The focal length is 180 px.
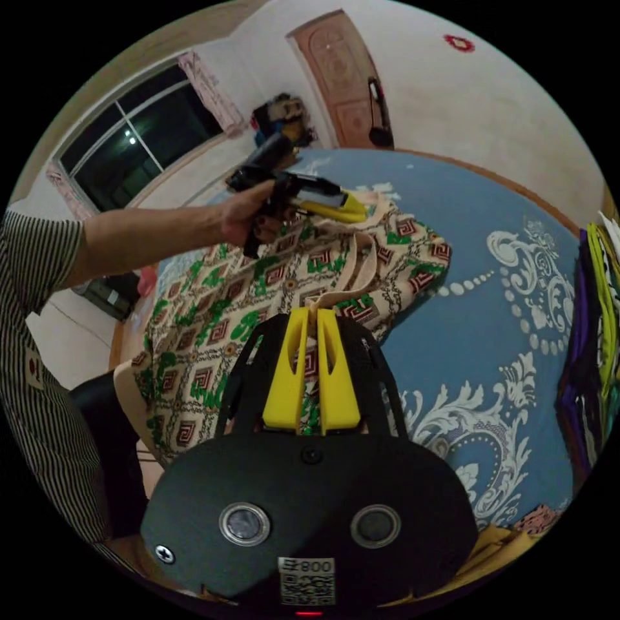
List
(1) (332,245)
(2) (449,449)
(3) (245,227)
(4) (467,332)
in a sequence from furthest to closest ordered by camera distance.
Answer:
(1) (332,245)
(3) (245,227)
(4) (467,332)
(2) (449,449)

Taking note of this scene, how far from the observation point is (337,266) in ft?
1.024

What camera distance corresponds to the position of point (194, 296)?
43.7 cm

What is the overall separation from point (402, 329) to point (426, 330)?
33 millimetres

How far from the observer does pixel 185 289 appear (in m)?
0.477

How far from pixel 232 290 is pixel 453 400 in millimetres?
440

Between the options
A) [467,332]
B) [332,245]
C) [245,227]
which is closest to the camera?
[467,332]

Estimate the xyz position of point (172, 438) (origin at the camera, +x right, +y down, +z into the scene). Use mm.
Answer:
(-262, 229, 231)

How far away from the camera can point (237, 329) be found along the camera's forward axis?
0.317m

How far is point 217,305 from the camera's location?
0.379 m

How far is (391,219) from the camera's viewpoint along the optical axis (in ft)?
1.085

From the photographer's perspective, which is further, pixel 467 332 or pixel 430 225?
pixel 430 225

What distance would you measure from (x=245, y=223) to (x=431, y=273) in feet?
0.976

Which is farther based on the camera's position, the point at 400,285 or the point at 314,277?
the point at 314,277

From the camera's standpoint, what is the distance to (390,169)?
0.459m

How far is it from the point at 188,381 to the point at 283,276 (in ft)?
0.919

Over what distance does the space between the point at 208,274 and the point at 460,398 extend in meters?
0.607

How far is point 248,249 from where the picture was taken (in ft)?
0.928

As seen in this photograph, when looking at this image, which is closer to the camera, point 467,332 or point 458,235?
point 467,332

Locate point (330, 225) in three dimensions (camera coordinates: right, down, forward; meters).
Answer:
(0.039, -0.206, 0.384)

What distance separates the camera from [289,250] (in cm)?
38.6

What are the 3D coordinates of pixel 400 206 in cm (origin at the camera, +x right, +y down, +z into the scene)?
(20.4, -25.7, 35.2)

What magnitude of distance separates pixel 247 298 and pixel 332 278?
176 mm
